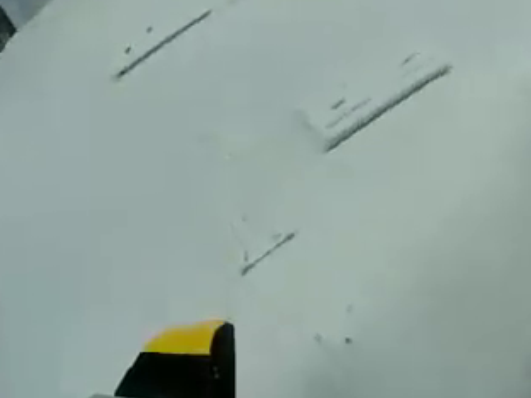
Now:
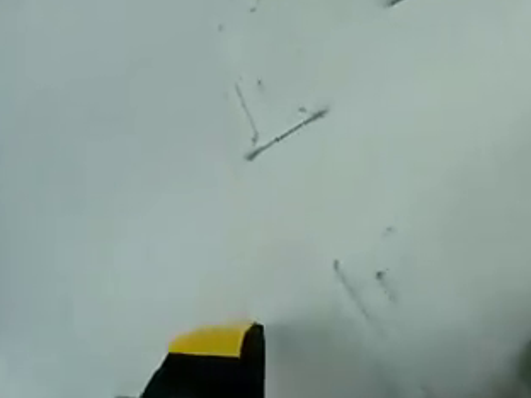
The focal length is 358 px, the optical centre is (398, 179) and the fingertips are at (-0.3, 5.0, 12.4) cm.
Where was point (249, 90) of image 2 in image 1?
[235, 221]
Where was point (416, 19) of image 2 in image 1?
[354, 158]
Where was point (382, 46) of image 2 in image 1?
[329, 184]
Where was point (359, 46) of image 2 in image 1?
[313, 185]
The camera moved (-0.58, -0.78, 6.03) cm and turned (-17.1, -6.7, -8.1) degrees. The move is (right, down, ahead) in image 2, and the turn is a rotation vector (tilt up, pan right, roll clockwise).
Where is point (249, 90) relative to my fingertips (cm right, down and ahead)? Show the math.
In image 1: (235, 221)
Lens distortion: too large to triangulate
Depth ≈ 14.9 cm
Right of the camera ≈ -6.8 cm
Down from the camera ≈ -4.0 cm
Offset = (right, down, depth) − fingertips = (-6.8, -4.0, 14.9) − (-0.3, 5.0, 12.4) = (-6.5, -9.0, 2.5) cm
Would closing now pinch that exact spot? no
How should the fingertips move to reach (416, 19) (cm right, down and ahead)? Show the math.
In image 1: (354, 158)
Lens distortion: too large to triangulate
Depth ≈ 15.1 cm
Right of the camera ≈ 0.8 cm
Down from the camera ≈ -7.2 cm
Offset = (right, down, depth) − fingertips = (0.8, -7.2, 15.1) − (-0.3, 5.0, 12.4) = (1.1, -12.2, 2.7) cm
Would closing now pinch that exact spot? no
